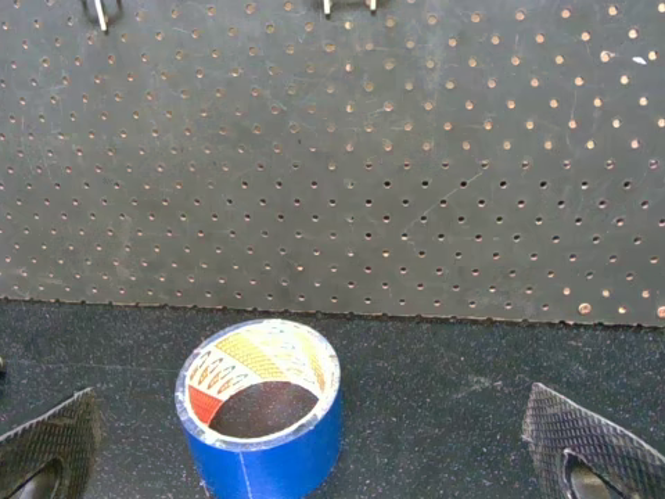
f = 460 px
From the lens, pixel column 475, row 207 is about 0.313 m away.
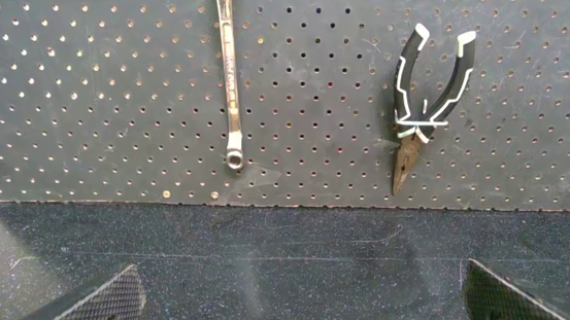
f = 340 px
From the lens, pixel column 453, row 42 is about 0.295 m away.
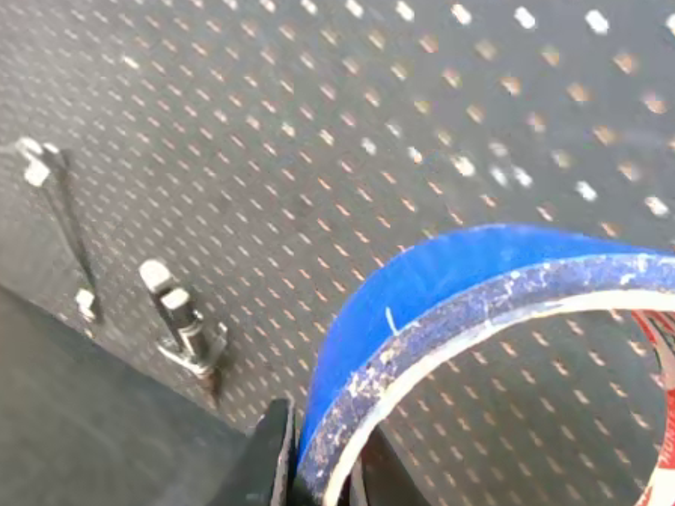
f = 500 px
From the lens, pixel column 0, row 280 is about 0.597 m away.
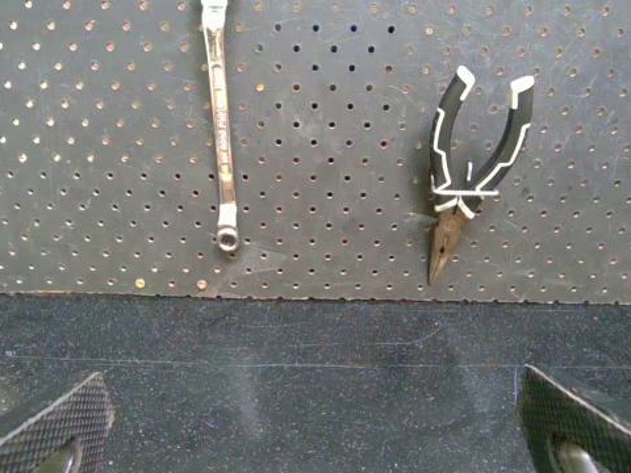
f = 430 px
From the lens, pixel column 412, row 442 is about 0.250 m away.
